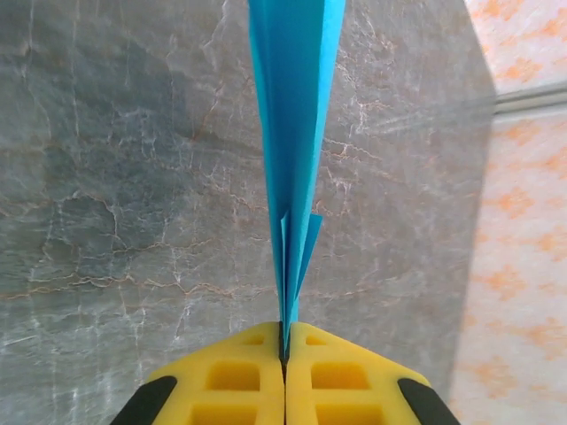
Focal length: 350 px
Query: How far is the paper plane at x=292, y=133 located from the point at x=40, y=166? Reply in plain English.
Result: Somewhere around 117 mm.
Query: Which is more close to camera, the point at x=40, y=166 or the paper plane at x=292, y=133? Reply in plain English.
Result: Looks like the paper plane at x=292, y=133.
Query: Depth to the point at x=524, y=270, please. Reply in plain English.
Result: 537 mm from the camera.
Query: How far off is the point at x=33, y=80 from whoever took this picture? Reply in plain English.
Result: I'd estimate 135 mm.
